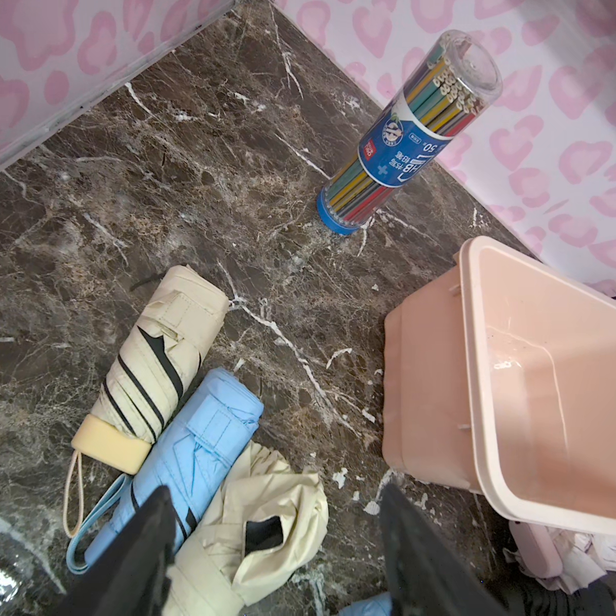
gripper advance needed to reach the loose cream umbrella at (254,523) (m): 0.087
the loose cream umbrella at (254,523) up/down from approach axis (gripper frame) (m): 0.145 down
